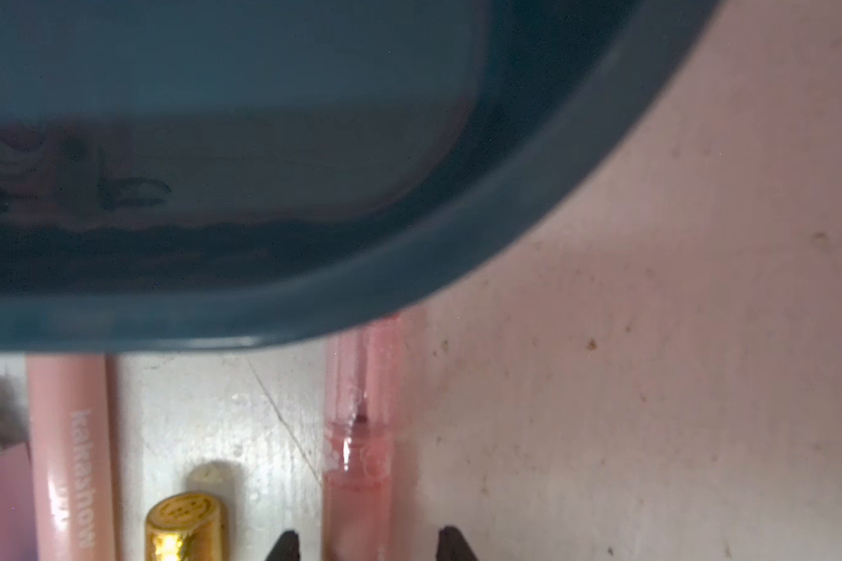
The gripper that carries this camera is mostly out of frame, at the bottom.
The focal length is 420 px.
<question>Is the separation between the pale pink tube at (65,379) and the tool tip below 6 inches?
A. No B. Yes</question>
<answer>B.</answer>
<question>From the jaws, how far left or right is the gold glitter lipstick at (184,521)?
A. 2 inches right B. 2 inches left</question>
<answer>B.</answer>
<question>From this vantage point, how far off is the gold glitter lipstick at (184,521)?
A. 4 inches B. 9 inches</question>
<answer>A.</answer>
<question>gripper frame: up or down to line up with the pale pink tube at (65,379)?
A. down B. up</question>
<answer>B.</answer>
